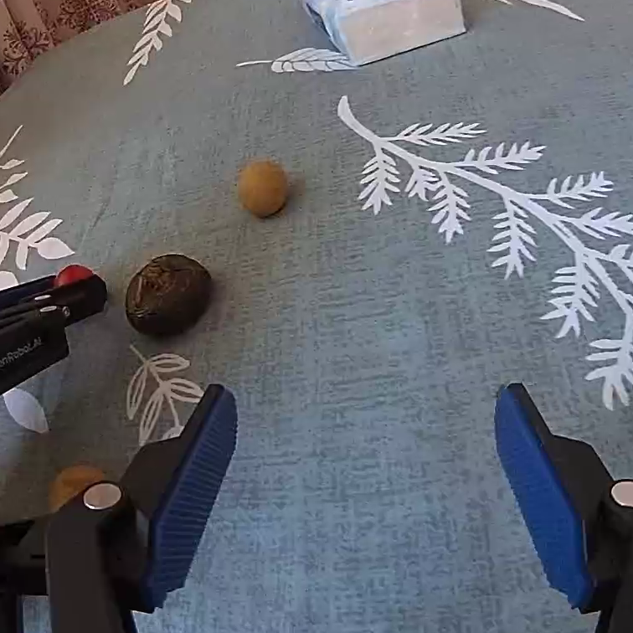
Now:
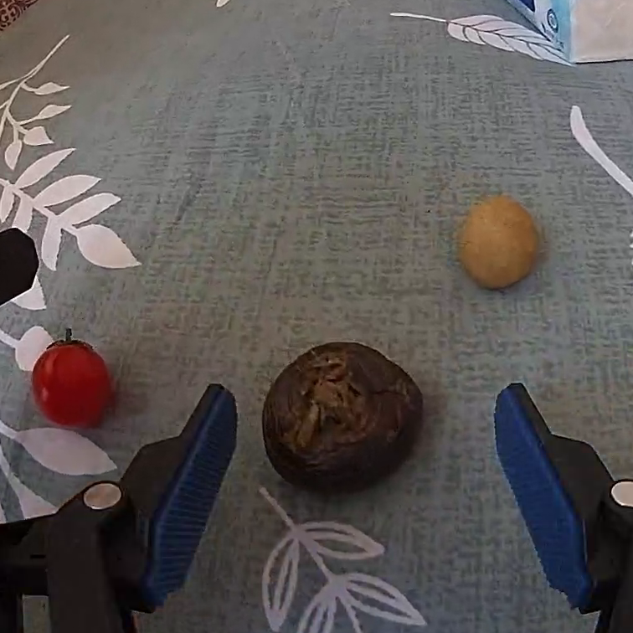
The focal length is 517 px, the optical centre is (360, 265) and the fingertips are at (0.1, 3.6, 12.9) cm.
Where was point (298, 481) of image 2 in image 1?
[140, 327]
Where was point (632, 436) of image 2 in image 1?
[342, 280]
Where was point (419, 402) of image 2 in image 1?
[205, 277]
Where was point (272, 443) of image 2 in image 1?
[126, 308]
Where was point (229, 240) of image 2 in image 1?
[123, 227]
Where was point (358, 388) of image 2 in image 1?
[166, 269]
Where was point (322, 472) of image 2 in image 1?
[146, 316]
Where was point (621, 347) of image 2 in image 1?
[343, 231]
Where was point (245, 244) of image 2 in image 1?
[131, 227]
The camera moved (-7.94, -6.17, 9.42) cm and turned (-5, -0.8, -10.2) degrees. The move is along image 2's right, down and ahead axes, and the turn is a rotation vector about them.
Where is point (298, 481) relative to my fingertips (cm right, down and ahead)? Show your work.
In image 1: (140, 327)
Lens distortion: significant, but it mostly cancels in the depth
Corrected for the turn = (140, 327) rotated by (5, 0.8, 10.2) degrees = (146, 243)
Shift in y = 243 − 481 = -238 px
Pixels from centre = 243 − 265 = -22 px
Depth = (focal length × move down − pixels from centre × move ahead) / shift = (517 × (-6.17) − (-22) × 9.42) / (-238) = (-3189.89 − (-207.24)) / (-238) = -2982.65 / (-238) = 12.5 cm
Right of the camera ≈ -1.6 cm
Down from the camera ≈ 5.6 cm
From the fingertips = (right, down, depth) − fingertips = (-1.6, 5.6, 12.5) − (0.1, 3.6, 12.9) = (-1.7, 2.0, -0.4) cm
Would the fingertips close on that exact spot? maybe
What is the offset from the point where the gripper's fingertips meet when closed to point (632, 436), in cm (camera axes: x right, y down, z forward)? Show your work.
In image 1: (342, 280)
Lens distortion: too large to triangulate
Depth by eye ≈ 12.4 cm
Right of the camera ≈ 7.6 cm
Down from the camera ≈ 4.8 cm
From the fingertips = (right, down, depth) − fingertips = (7.6, 4.8, 12.4) − (0.1, 3.6, 12.9) = (7.5, 1.2, -0.5) cm
Would the fingertips close on that exact spot? no
